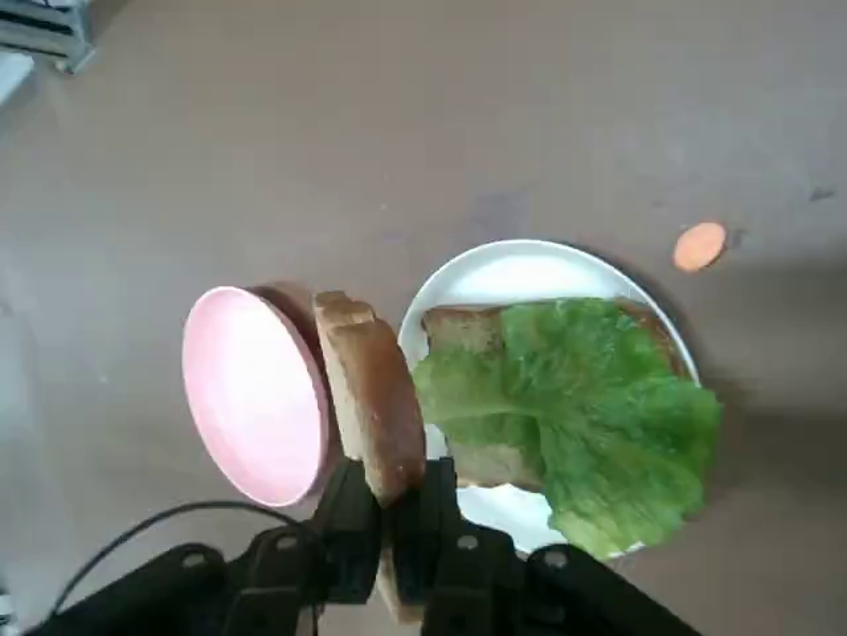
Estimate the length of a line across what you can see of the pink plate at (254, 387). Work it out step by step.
Real size: about 19.5 cm
Opposite edges: (220, 287), (292, 502)
Size in the image = sqrt((292 - 220)^2 + (502 - 287)^2) = 227 px
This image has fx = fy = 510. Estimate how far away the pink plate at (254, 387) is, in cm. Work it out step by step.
Distance from the camera = focal length * real size / size in the image = 510 * 19.5 / 227 = 43.8 cm
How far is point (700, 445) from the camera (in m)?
0.227
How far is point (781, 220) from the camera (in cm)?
21.8
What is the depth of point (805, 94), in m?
0.206
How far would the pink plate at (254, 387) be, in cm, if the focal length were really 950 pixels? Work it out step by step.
Distance from the camera = focal length * real size / size in the image = 950 * 19.5 / 227 = 81.6 cm
